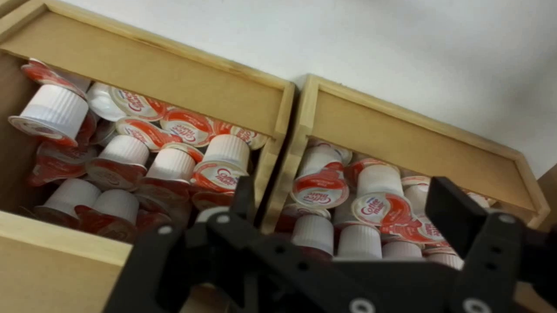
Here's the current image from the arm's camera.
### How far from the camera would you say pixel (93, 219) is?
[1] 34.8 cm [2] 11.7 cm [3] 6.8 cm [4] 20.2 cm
[4] 20.2 cm

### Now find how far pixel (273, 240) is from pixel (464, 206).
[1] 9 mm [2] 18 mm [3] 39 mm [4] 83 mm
[4] 83 mm

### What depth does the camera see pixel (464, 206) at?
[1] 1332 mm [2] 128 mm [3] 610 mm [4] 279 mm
[2] 128 mm

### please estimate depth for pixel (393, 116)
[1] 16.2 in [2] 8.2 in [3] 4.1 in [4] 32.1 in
[2] 8.2 in

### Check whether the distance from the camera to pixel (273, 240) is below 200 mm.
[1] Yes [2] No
[1] Yes

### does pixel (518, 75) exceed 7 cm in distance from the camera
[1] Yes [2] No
[1] Yes

